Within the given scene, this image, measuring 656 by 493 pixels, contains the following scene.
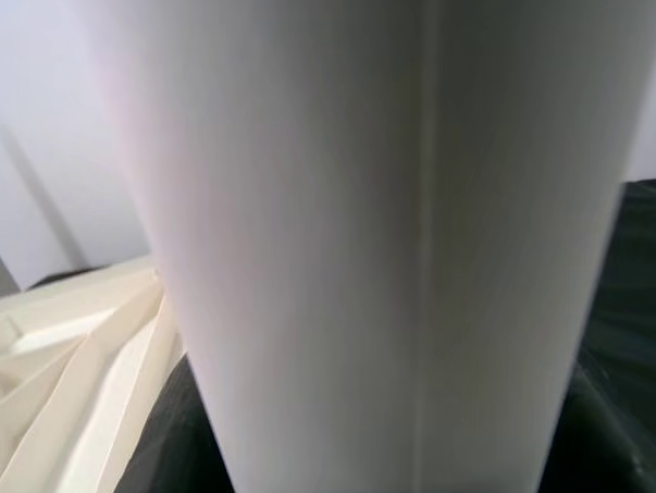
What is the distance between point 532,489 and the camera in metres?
0.066

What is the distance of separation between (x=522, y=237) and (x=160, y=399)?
55mm

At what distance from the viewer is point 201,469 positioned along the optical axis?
0.061 m

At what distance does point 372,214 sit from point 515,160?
1.5 cm

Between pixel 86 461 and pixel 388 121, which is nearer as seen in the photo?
pixel 388 121

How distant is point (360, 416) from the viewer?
57 mm

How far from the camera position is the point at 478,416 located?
0.058 metres

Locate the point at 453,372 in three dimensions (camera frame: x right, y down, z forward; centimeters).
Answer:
(1.5, 1.5, 5.4)

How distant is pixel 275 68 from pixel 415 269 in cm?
2.4

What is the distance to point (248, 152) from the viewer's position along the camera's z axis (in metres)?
0.042

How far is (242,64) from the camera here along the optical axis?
0.124 ft

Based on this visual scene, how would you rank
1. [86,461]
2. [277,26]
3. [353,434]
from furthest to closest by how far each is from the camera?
1. [86,461]
2. [353,434]
3. [277,26]

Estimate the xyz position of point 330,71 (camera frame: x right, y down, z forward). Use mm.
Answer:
(0, -15, 38)

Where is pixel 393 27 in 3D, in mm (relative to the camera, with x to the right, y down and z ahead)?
(5, -18, 36)

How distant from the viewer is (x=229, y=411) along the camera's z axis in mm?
60

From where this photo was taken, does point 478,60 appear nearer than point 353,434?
Yes

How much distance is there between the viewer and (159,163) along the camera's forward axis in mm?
44

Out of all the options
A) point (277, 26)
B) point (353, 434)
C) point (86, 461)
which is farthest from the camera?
point (86, 461)

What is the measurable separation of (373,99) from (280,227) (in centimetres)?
1.6

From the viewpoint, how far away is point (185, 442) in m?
0.061

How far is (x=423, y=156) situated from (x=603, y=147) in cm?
2.0

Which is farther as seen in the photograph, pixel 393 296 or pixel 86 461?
pixel 86 461
